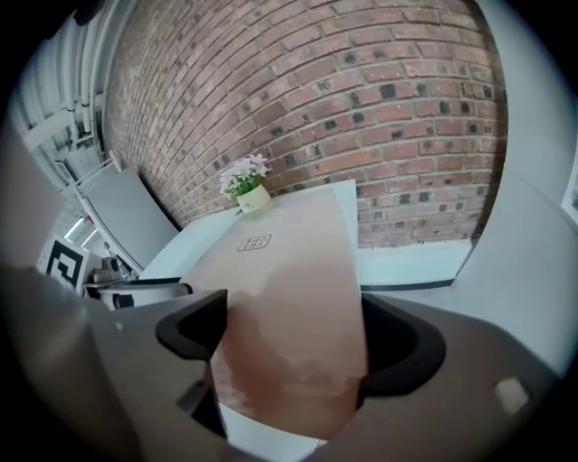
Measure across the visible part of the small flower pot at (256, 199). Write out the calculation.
True size ≈ 11.8 cm
Opposite edges: (240, 206), (268, 193)
Size in the image = √((268 - 240)² + (206 - 193)²) = 31 px
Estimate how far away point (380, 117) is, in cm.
27.6
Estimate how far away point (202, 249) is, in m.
0.467
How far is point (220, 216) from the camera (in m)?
0.689
